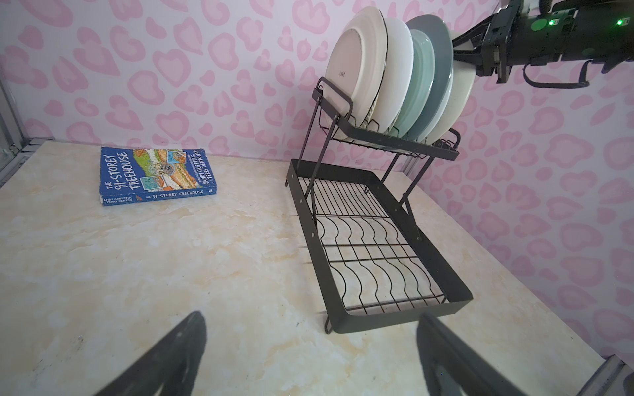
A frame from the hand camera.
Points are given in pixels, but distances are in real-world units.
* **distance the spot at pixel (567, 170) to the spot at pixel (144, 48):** 42.5 inches
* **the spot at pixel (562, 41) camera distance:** 11.1 inches
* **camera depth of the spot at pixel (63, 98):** 18.7 inches
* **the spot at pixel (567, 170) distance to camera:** 23.4 inches
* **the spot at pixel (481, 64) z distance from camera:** 13.7 inches
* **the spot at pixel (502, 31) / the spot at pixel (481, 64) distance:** 1.9 inches
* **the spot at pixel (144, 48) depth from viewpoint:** 18.8 inches
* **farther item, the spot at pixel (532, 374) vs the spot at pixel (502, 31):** The spot at pixel (532, 374)
